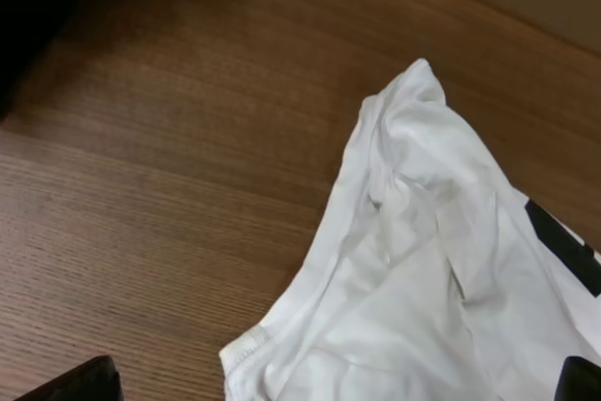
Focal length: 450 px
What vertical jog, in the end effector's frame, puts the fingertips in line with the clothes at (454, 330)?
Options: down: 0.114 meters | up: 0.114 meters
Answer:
down: 0.114 meters
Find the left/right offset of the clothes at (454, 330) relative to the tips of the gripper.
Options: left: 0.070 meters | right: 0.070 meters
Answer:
right: 0.070 meters
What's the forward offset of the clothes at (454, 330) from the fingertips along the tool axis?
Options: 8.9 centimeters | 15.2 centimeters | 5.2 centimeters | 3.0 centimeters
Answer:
15.2 centimeters
